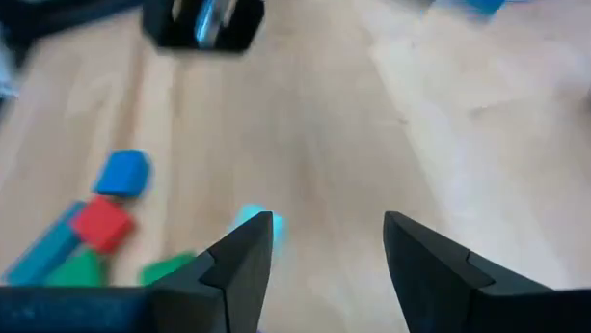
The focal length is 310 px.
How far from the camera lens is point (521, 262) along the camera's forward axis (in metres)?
0.17

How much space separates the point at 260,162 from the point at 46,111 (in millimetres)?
272

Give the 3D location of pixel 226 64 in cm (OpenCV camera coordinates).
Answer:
(-7.1, -10.4, 31.9)

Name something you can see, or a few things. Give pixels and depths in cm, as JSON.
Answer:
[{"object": "red cube", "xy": [100, 226], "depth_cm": 22.6}]

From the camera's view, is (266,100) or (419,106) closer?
(419,106)

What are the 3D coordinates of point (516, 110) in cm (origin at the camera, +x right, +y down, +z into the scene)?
(15.9, -4.0, 22.2)

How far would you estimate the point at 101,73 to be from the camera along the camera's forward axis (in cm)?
35.9

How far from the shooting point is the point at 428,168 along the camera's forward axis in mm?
215

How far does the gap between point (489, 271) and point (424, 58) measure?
243 mm

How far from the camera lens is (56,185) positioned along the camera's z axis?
284 millimetres

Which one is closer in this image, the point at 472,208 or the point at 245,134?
the point at 472,208

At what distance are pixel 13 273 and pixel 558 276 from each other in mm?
356

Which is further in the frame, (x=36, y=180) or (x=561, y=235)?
(x=36, y=180)

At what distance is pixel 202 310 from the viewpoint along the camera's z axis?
4.9cm

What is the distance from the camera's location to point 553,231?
0.18m

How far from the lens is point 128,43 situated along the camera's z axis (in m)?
0.38

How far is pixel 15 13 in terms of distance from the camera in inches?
16.34
